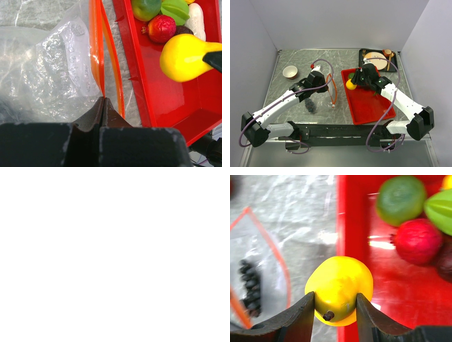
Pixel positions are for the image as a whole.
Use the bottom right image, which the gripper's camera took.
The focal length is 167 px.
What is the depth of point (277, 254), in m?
0.417
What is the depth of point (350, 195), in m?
0.266
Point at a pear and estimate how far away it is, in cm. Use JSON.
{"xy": [340, 285], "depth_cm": 13.5}
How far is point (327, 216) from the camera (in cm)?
35.4
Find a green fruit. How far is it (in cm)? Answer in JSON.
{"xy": [401, 200], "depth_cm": 23.9}
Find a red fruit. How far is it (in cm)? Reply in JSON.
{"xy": [417, 240], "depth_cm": 22.3}
